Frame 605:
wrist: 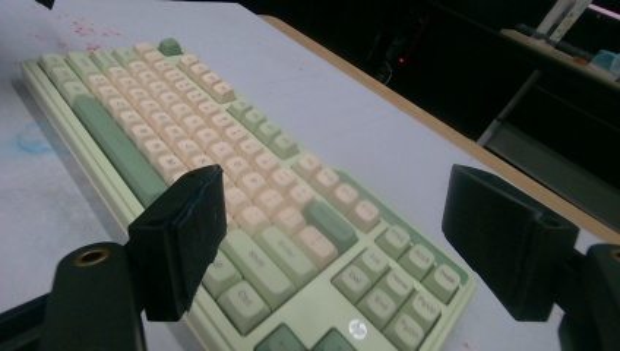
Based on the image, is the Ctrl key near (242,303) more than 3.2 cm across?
no
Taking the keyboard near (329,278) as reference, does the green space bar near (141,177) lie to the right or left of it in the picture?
left
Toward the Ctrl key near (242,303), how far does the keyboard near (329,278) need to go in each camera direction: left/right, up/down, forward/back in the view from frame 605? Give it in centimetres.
4.5 cm to the left / 0.3 cm down / 2.9 cm back
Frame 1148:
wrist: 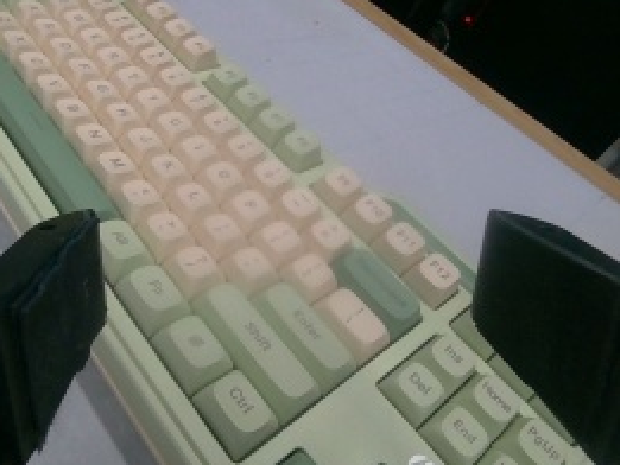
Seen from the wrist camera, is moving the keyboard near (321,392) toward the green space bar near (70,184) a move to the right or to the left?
left
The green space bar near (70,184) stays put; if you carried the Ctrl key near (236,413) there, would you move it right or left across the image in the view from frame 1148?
left
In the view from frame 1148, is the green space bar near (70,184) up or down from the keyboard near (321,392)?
up
